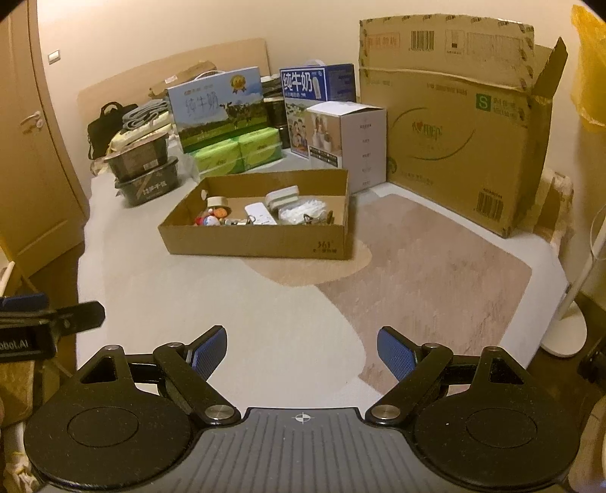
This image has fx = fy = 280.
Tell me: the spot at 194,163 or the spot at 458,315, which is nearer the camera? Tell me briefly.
Closer: the spot at 458,315
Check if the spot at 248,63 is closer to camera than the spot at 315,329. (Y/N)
N
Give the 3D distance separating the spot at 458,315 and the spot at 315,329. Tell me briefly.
Approximately 7.5 inches.
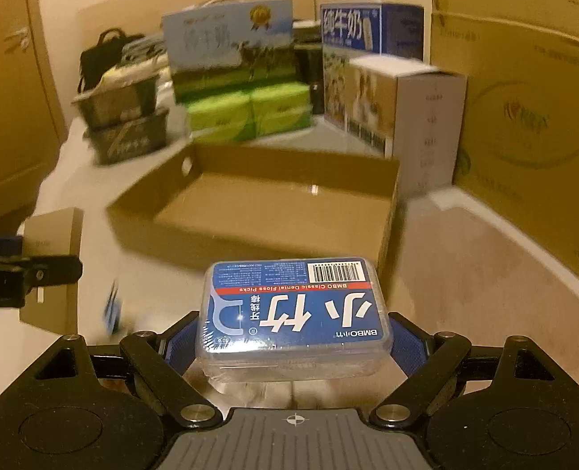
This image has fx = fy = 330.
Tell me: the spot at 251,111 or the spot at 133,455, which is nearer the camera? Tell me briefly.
Closer: the spot at 133,455
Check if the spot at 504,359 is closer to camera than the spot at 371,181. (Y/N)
Y
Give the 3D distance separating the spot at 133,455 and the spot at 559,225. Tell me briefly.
Approximately 17.9 inches.
